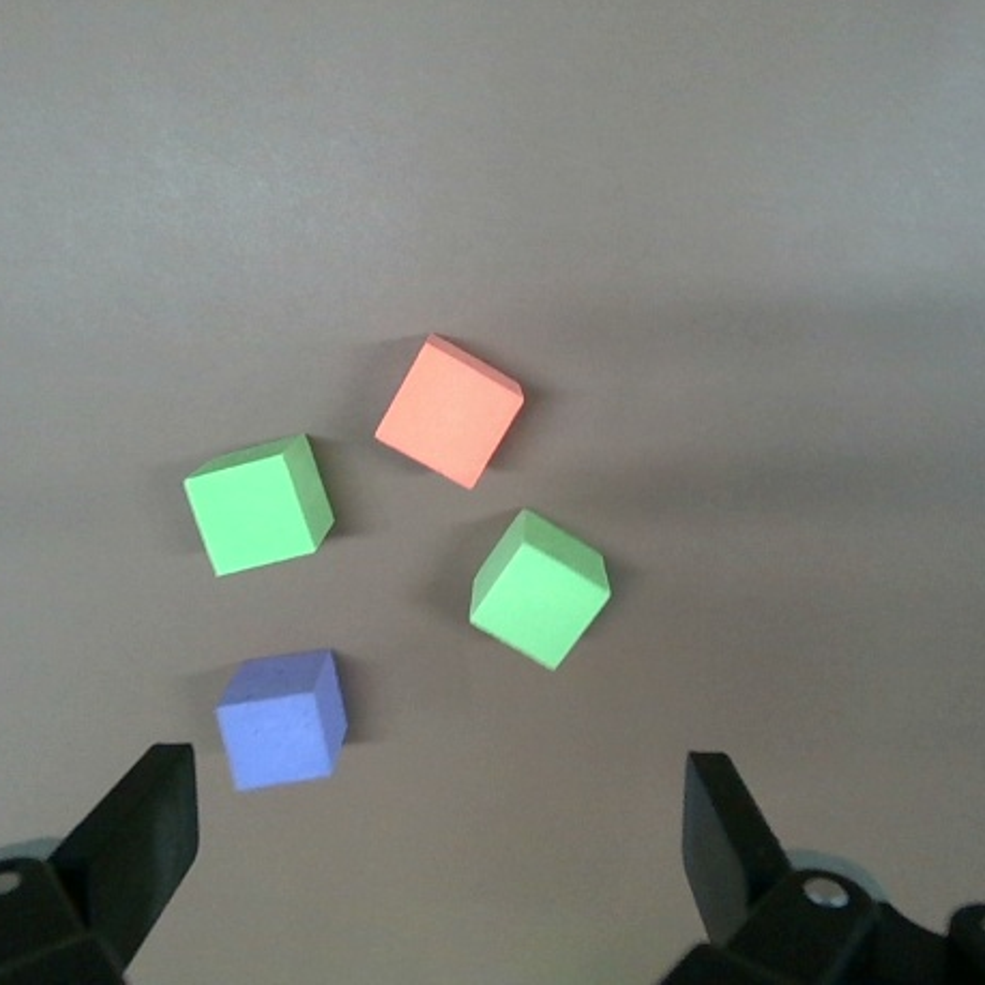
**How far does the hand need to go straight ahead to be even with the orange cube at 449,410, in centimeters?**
29.5

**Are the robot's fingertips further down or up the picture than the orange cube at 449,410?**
Down

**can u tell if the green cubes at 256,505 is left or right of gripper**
left

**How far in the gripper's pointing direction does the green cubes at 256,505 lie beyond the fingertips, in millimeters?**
298

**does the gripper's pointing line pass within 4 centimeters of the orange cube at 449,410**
No

